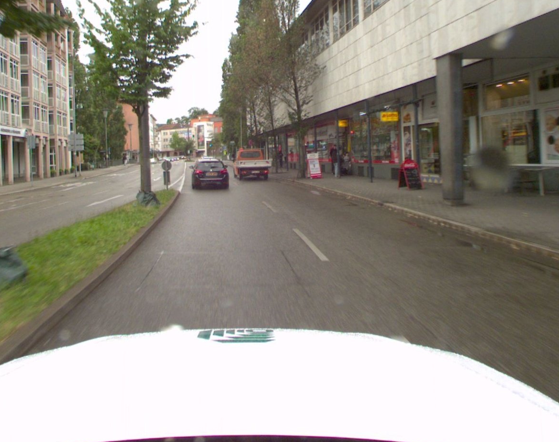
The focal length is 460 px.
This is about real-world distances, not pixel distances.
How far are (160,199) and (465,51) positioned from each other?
9.35 m

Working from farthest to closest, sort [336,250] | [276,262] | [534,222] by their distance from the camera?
[534,222]
[336,250]
[276,262]

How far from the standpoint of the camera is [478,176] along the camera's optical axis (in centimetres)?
1567

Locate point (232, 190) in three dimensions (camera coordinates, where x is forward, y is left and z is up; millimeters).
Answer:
(20566, 2153, 1360)

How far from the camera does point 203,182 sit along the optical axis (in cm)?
2084

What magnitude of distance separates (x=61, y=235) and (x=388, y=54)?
14.9 m

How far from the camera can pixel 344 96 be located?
77.4 feet

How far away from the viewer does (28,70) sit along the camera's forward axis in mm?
36444

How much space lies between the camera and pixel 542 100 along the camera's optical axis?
14.5 metres

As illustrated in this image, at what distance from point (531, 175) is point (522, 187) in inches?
25.5

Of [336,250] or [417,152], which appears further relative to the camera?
[417,152]

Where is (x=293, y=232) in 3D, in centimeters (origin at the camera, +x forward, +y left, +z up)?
(949, -22, -19)

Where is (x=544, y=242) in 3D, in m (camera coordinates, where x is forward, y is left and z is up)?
(7.78, -4.02, -0.27)

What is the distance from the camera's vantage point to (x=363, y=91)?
21130 millimetres

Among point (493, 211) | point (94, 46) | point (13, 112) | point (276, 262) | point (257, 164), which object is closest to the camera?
point (276, 262)

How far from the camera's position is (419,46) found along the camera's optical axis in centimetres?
1605

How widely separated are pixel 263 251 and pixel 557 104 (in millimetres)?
11038

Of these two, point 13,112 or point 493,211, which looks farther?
point 13,112

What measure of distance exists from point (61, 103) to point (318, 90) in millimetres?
31862

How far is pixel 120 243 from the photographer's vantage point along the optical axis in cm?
746

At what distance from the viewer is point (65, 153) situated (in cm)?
5690

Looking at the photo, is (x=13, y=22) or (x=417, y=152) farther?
(x=417, y=152)

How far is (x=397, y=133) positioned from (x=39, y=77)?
3308cm
